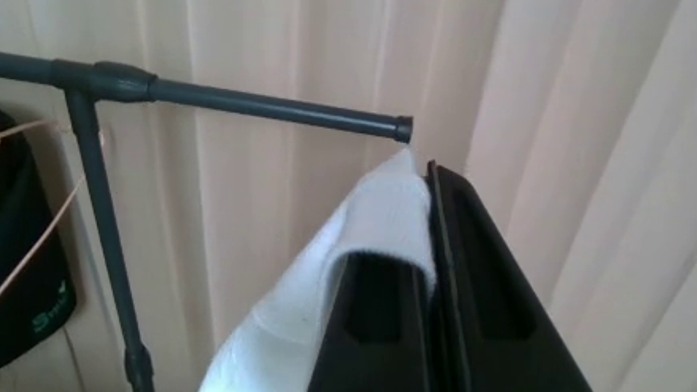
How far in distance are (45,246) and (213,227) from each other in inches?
10.91

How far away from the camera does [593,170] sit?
685 millimetres

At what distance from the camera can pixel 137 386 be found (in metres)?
0.69

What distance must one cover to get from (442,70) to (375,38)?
3.98 inches

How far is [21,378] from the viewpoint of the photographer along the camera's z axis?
1.07m

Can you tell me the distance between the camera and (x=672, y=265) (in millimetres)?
755

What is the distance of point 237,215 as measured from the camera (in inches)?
33.24

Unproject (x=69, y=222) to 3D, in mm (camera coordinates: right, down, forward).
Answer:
(-452, 44, 870)

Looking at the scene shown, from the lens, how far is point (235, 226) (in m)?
0.85

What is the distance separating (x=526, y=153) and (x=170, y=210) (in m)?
0.58

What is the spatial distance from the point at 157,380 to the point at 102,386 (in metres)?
0.16

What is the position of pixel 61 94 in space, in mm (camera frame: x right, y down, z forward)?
(-395, -141, 741)

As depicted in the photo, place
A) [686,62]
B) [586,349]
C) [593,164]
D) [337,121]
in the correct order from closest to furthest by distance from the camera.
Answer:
[337,121]
[686,62]
[593,164]
[586,349]

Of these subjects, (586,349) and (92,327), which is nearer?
(586,349)

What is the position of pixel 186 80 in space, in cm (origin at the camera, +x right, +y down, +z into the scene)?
(-21.4, -15.5, 70.8)

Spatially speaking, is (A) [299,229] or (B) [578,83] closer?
(B) [578,83]

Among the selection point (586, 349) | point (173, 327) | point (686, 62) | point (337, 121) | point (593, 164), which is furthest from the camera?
point (173, 327)

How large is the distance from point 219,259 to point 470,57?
51.4 centimetres

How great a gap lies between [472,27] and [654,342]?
633mm

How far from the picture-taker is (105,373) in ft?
3.77

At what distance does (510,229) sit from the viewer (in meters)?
0.77

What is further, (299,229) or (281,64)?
(299,229)

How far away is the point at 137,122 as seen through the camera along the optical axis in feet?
2.64
